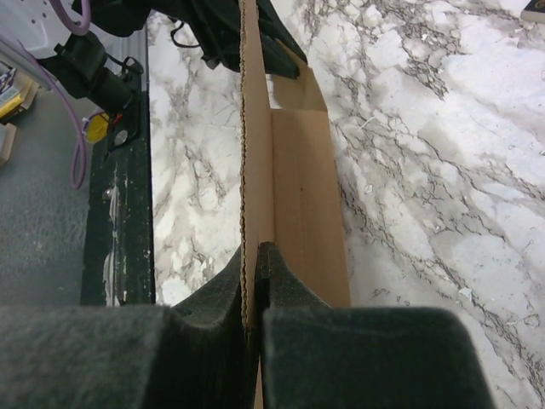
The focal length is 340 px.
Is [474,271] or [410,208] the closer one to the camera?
[474,271]

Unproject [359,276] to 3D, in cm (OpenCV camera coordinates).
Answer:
(7.7, 6.3, 30.0)

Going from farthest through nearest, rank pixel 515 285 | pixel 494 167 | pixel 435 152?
1. pixel 435 152
2. pixel 494 167
3. pixel 515 285

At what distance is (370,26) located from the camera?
1.359 feet

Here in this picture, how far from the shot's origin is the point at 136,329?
33 mm

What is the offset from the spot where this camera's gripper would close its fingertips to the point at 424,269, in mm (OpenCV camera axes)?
(132, 35, 129)

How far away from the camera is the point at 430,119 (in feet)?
1.076

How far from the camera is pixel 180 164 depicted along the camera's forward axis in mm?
476

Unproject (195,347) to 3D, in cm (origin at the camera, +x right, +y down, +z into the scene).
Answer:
(-1.0, 1.7, 4.1)

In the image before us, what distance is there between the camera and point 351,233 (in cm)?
32.0

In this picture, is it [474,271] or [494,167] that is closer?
[474,271]

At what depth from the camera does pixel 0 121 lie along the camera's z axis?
32.99 inches

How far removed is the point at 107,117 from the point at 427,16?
53.9cm

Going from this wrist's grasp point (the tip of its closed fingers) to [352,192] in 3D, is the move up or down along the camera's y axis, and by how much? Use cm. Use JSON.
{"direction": "up", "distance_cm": 3.2}

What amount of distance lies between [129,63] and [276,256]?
2.262ft

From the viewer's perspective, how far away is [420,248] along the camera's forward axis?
0.286 m

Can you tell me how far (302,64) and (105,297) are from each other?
374 millimetres

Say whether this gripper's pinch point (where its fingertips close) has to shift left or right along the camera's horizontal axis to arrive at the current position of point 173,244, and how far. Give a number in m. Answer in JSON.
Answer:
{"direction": "left", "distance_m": 0.120}

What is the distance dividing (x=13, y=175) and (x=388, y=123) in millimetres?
777

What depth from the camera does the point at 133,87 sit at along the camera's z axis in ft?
2.012

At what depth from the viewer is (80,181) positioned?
1.892 ft

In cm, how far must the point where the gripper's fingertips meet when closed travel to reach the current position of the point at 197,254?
26.3

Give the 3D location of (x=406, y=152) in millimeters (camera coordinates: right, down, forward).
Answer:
(129, -53, 326)

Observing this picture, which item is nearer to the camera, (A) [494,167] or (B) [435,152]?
(A) [494,167]

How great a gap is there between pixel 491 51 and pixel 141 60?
0.596 metres

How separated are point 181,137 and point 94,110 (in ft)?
0.924

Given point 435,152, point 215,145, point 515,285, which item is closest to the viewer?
point 515,285
